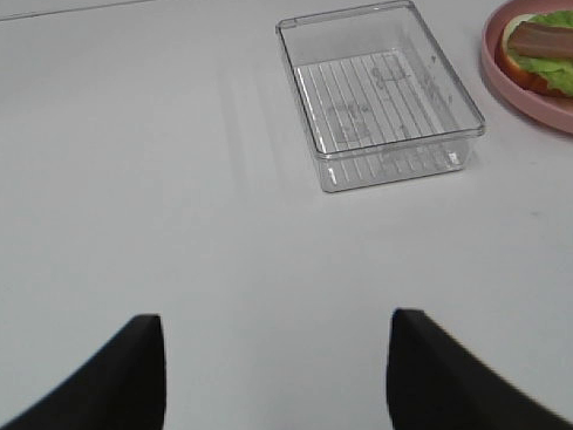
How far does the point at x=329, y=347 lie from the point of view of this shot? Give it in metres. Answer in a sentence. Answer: In camera coordinates, the point at x=329, y=347 has a depth of 0.386 meters.
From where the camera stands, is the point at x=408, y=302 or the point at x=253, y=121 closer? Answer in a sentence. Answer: When the point at x=408, y=302 and the point at x=253, y=121 are compared by distance to the camera, the closer is the point at x=408, y=302.
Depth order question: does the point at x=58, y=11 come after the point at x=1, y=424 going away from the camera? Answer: yes
